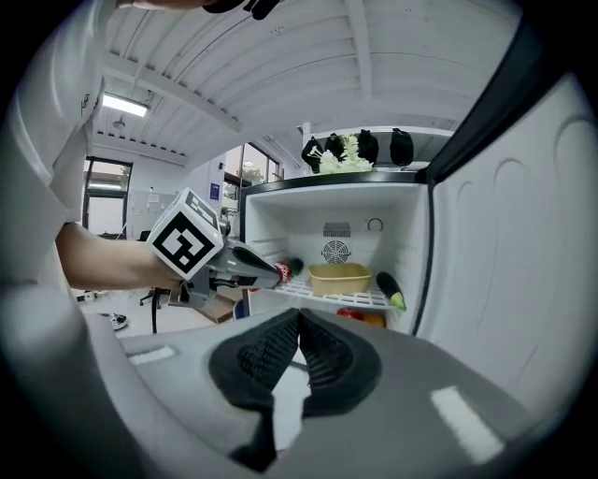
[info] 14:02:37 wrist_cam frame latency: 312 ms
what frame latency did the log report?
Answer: the log reported a frame latency of 312 ms.
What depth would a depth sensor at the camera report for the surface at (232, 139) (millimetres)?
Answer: 2010 mm
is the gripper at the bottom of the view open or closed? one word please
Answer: closed
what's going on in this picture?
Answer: a fisheye view shows a person's arm with a marker cube and a second gripper reaching into an open fridge with a yellowish bin and some food-like items inside.
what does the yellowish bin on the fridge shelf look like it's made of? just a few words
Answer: probably plastic
